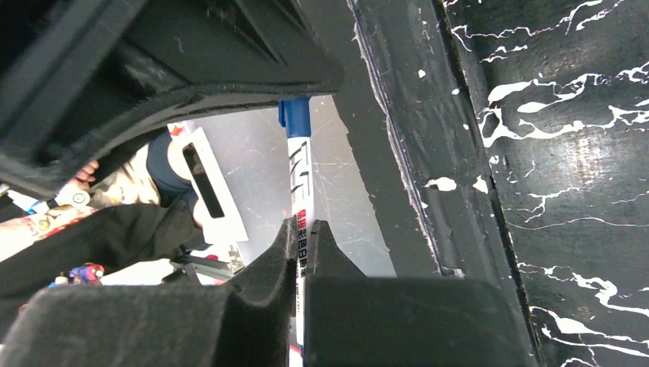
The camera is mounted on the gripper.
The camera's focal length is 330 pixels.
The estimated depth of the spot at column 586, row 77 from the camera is 7 inches.
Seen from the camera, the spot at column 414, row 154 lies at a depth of 11 inches.
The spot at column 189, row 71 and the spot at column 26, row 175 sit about 2 inches from each other.
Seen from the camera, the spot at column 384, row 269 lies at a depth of 14 inches.
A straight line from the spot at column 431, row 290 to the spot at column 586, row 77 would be 8 inches long.
